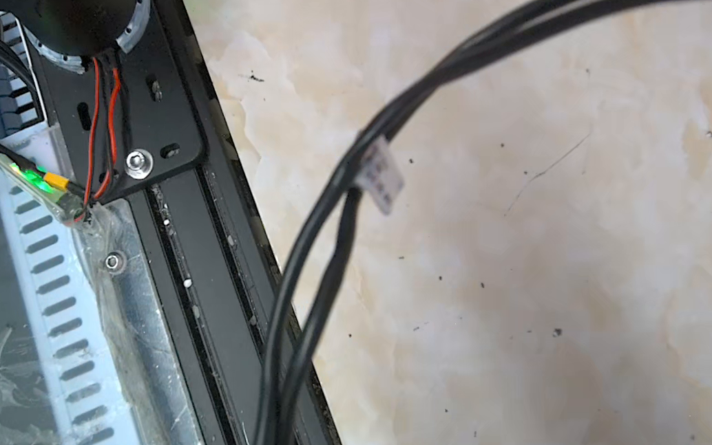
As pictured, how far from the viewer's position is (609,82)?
0.278 m

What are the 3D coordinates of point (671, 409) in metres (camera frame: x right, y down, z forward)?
(0.145, 0.083, 0.258)

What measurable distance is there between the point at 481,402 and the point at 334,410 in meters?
0.072

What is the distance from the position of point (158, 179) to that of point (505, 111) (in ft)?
0.619

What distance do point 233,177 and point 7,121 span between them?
5.36 inches

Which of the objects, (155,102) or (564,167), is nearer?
(155,102)

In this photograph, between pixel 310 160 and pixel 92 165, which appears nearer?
pixel 92 165

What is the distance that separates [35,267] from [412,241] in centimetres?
20.1

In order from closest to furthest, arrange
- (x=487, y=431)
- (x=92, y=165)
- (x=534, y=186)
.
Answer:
(x=92, y=165)
(x=487, y=431)
(x=534, y=186)

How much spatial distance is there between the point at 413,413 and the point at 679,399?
0.409ft

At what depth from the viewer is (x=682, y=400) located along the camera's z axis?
259 mm

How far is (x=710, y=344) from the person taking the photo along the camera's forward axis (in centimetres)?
26.5

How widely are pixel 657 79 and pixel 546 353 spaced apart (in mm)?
148

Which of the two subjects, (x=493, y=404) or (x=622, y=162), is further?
(x=622, y=162)

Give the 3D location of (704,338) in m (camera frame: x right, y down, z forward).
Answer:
(0.162, 0.052, 0.265)

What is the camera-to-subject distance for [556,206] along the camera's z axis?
265 mm

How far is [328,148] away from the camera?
0.831 feet

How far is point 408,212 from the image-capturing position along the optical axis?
0.834 ft

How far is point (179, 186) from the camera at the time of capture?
23.8 cm

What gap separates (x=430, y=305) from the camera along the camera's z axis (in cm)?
24.9

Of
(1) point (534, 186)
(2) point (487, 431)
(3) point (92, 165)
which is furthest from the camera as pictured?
(1) point (534, 186)

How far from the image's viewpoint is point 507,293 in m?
0.255

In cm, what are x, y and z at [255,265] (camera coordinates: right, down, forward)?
(-5.4, 2.1, 23.9)
